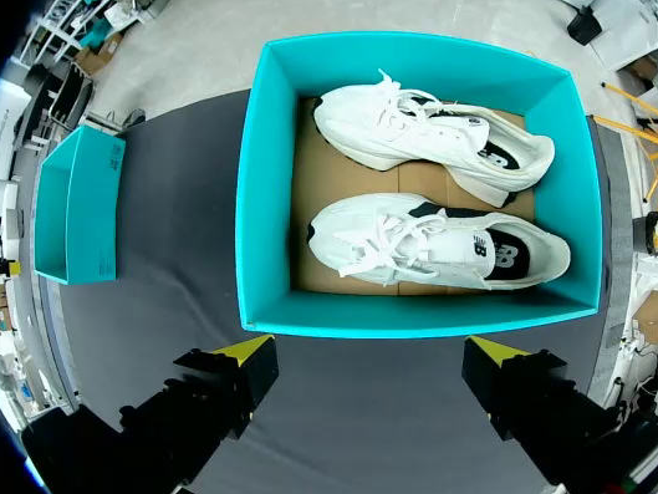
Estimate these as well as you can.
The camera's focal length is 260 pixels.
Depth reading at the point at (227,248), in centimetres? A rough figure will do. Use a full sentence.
The scene depth at the point at (227,248) is 37 cm.
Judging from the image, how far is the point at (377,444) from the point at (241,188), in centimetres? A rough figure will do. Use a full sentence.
The actual distance between the point at (377,444) and the point at (241,188) is close to 43 cm.
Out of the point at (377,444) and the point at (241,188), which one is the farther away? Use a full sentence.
Ranking the point at (377,444) and the point at (241,188) by depth, the farther comes out as the point at (377,444).
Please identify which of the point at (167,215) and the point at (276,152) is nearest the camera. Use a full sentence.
Of the point at (167,215) and the point at (276,152), the one in front from the camera's view is the point at (276,152).
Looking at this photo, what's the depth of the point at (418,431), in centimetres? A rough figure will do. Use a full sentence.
From the viewpoint of this photo, the point at (418,431) is 33 cm away.
